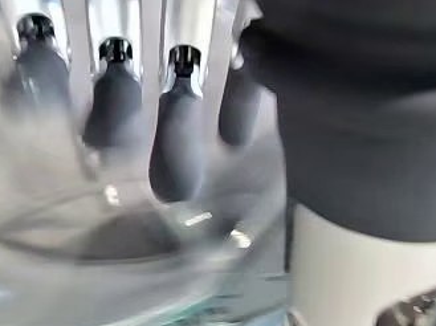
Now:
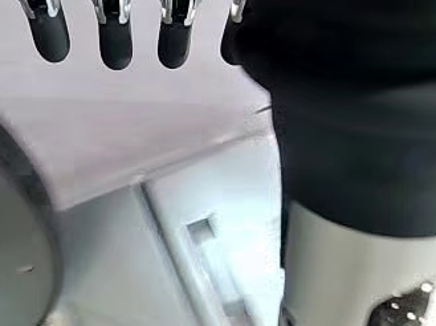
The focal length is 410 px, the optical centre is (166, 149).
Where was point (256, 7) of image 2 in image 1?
on the gripper
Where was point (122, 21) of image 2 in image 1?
moved
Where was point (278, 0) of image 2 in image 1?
on the gripper
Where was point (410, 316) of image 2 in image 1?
on the gripper
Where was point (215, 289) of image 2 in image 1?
out of view
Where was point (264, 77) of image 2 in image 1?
on the gripper
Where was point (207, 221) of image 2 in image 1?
out of view
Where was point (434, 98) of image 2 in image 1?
on the gripper
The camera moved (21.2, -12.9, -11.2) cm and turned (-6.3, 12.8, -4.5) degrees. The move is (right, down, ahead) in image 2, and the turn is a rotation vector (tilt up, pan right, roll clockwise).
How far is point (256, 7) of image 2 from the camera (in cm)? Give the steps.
In image 1: it moves with the camera, so can't triangulate
Estimated depth ≈ 6.9 cm
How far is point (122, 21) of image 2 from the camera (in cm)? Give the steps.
In image 1: it moved, so can't triangulate
Estimated depth ≈ 17.1 cm
